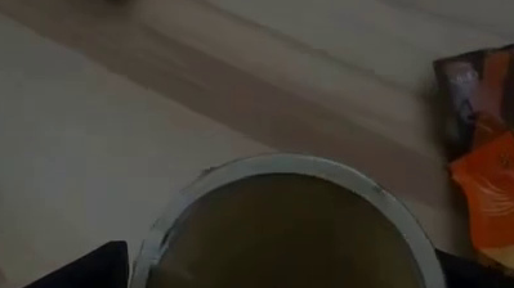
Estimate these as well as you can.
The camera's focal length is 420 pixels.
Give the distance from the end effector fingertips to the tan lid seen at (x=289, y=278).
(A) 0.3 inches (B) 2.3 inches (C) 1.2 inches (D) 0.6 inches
C
